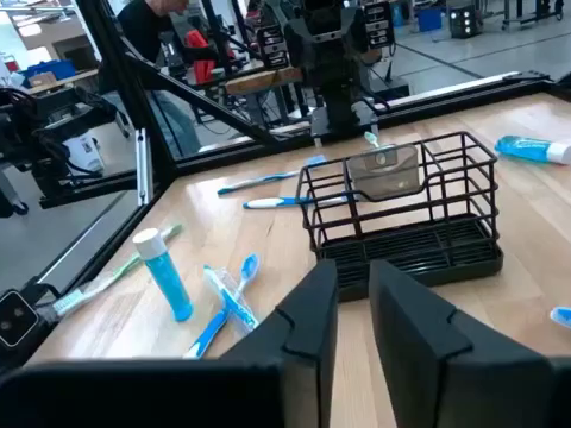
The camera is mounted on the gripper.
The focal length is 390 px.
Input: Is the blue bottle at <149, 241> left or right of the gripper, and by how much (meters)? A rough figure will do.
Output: left 0.14
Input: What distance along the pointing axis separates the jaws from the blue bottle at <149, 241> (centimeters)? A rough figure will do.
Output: 17
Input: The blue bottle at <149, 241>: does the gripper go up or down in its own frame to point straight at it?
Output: down
